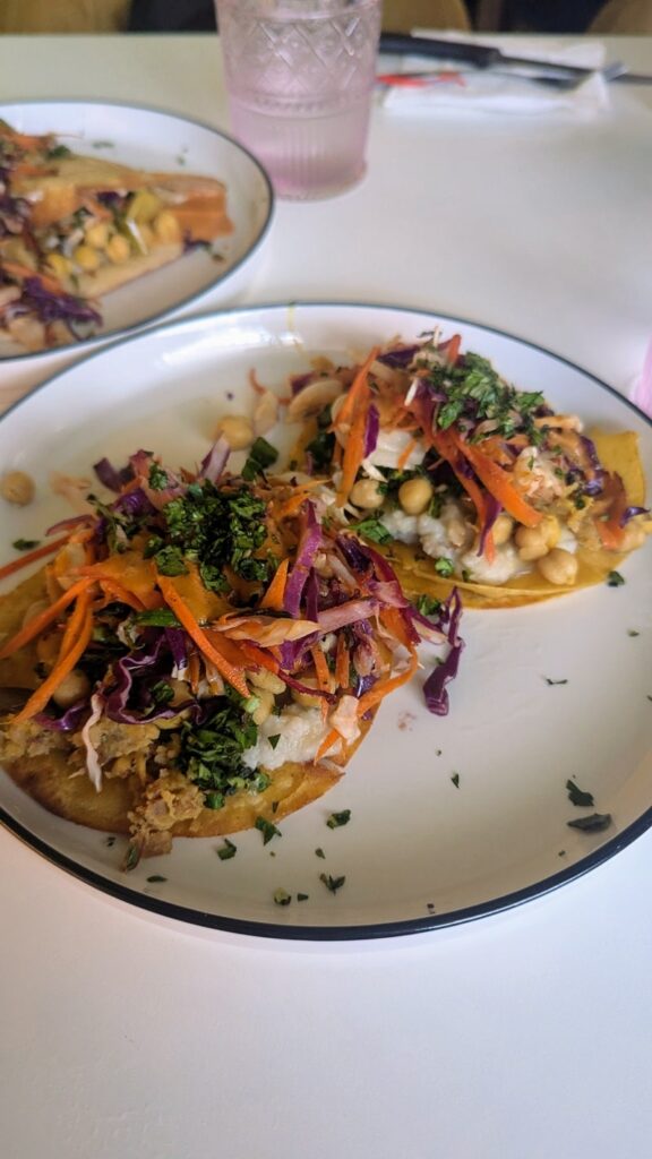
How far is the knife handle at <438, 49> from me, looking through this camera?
0.814 metres.
